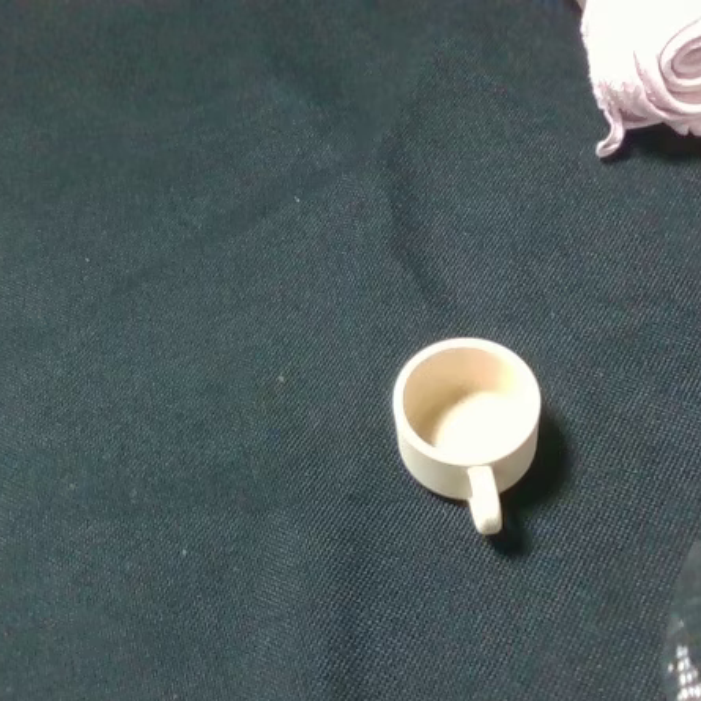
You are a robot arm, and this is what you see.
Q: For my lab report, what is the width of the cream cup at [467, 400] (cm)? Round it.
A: 6 cm
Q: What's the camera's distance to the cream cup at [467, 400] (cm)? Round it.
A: 40 cm
